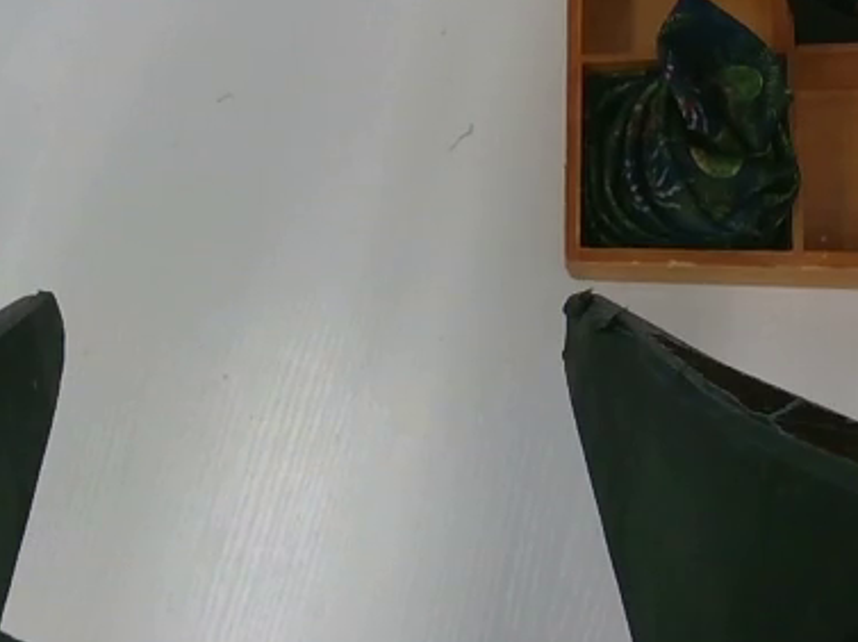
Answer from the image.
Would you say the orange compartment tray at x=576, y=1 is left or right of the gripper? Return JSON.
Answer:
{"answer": "right"}
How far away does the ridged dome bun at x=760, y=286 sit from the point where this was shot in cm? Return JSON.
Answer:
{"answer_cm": null}
